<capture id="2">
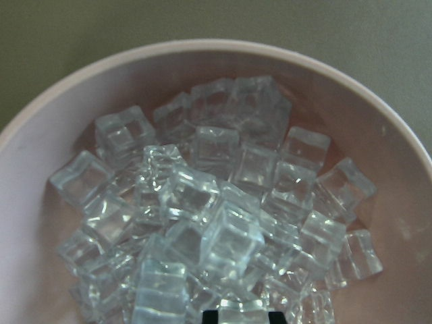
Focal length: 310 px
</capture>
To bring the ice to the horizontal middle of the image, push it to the right.
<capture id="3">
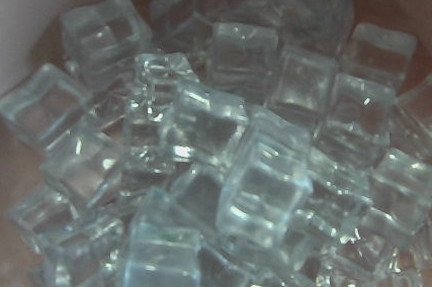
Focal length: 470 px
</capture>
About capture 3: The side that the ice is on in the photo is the left.
